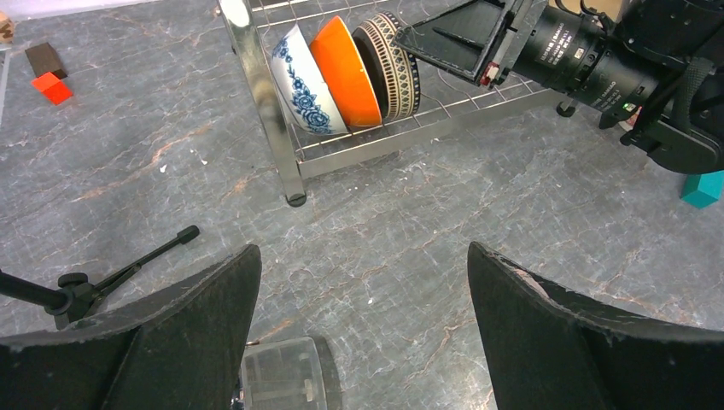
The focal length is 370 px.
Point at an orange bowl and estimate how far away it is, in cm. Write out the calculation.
Position in the image: (335, 53)
Edges: (323, 27), (369, 125)
Size in pixels = sqrt((369 - 323)^2 + (125 - 27)^2) = 108 px
Real size: about 10.3 cm
Distance from the camera = focal length * real size / size in pixels = 370 * 10.3 / 108 = 35.3 cm
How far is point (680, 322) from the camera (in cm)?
37.6
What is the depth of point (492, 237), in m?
0.411
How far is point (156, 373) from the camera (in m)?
0.074
